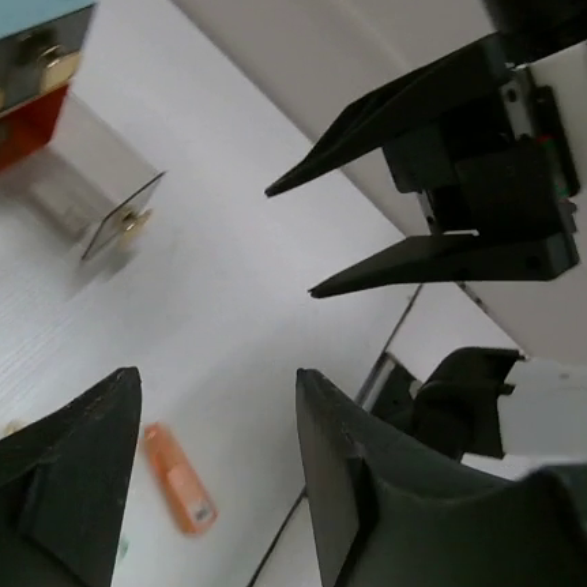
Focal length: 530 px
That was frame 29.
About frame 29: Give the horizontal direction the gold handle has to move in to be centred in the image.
Right

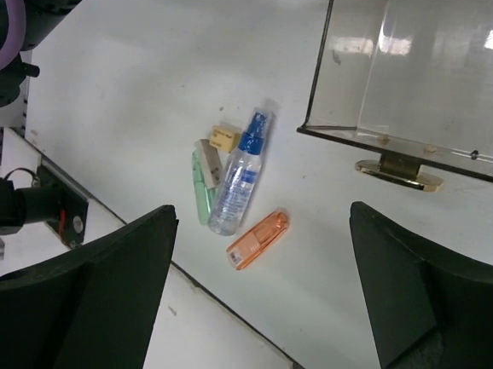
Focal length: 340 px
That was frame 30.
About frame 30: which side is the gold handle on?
Right

